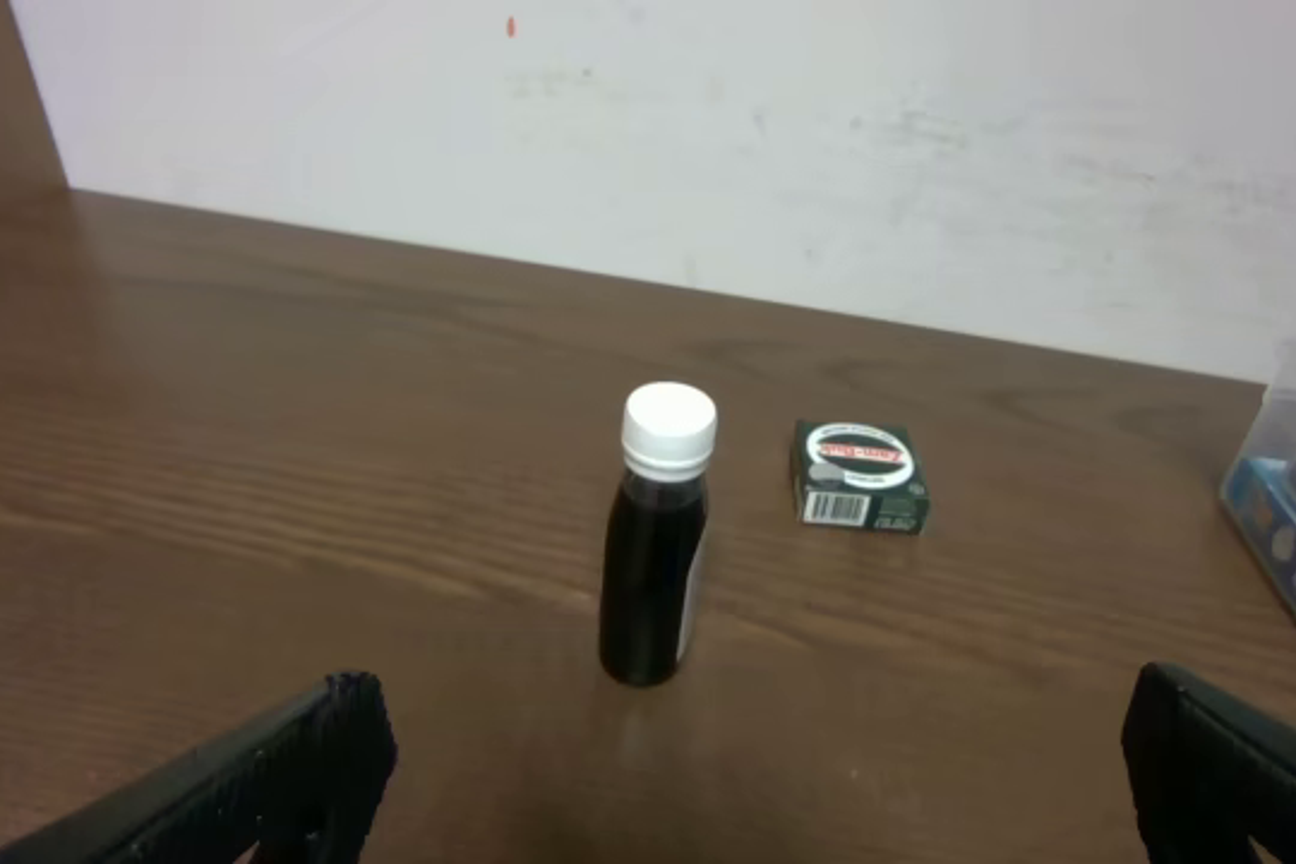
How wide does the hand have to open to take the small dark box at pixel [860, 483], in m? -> Roughly 0.064 m
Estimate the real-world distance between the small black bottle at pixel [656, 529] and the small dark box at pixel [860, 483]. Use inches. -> Roughly 5.9 in
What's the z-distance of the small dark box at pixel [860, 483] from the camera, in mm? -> Roughly 380 mm
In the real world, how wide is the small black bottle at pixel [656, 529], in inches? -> Roughly 1.3 in
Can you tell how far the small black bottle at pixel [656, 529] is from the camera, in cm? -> Roughly 25.8 cm
